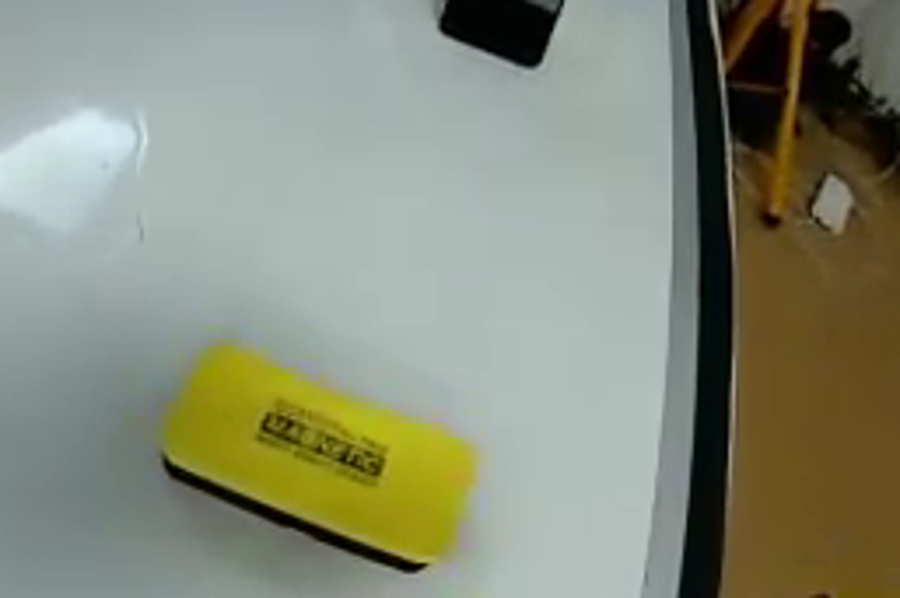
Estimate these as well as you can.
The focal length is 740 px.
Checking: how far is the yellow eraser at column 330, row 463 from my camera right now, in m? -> 0.256 m
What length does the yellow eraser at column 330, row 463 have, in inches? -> 4.3 in
